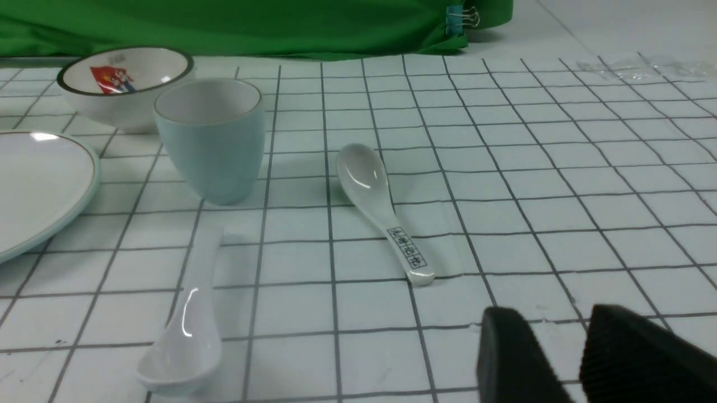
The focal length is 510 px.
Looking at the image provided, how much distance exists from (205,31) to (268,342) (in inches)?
17.68

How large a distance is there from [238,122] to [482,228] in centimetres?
18.9

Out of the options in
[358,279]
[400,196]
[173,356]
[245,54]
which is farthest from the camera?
[245,54]

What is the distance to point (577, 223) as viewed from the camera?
382mm

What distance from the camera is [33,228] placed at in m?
0.35

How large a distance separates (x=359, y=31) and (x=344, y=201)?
0.30 metres

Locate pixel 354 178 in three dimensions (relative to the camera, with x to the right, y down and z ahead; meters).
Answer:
(-0.011, -0.025, 0.389)

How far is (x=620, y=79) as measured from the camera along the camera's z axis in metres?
0.59

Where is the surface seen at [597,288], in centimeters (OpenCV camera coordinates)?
(14.8, 5.0, 33.0)

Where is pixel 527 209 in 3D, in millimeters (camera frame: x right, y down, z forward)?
(123, -1, 394)

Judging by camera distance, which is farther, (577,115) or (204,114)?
(577,115)

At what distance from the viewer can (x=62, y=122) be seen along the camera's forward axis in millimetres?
482

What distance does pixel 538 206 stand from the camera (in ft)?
1.31

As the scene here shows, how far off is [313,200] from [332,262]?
73 mm

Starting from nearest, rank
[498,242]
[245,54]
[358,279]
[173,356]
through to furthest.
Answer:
1. [173,356]
2. [358,279]
3. [498,242]
4. [245,54]

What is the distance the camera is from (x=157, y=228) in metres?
0.37

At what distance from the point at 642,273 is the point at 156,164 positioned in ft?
1.26

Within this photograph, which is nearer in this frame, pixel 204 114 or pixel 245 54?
pixel 204 114

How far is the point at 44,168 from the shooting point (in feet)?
1.33

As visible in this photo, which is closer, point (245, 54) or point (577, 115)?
point (577, 115)

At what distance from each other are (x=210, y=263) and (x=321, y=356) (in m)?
0.11

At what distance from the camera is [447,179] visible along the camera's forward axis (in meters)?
0.42

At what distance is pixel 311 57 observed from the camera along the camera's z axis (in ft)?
2.03
